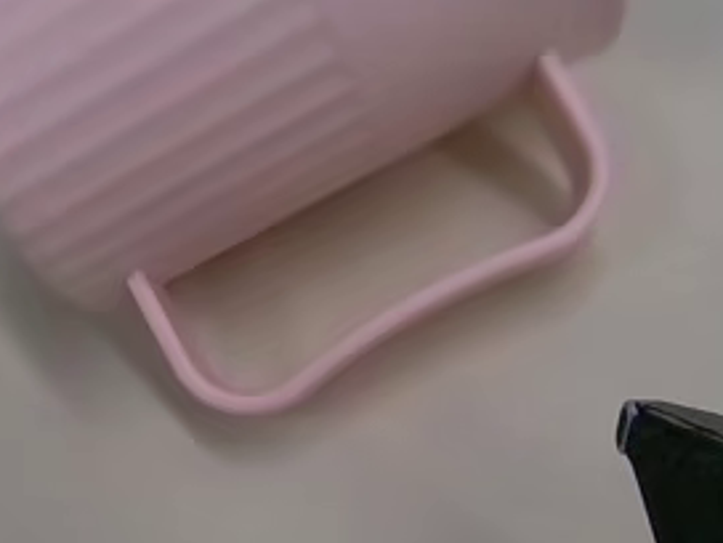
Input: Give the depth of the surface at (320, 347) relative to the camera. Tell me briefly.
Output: Roughly 17.2 cm.
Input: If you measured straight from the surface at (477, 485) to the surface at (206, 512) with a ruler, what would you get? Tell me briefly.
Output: ~4.3 cm
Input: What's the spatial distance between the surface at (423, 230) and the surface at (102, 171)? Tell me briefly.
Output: roughly 5.8 cm
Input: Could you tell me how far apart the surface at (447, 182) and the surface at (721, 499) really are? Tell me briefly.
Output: It's about 10.0 cm.
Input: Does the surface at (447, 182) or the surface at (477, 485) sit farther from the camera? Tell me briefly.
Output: The surface at (447, 182) is further.
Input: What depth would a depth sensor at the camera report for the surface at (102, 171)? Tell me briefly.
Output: 14.6 cm.
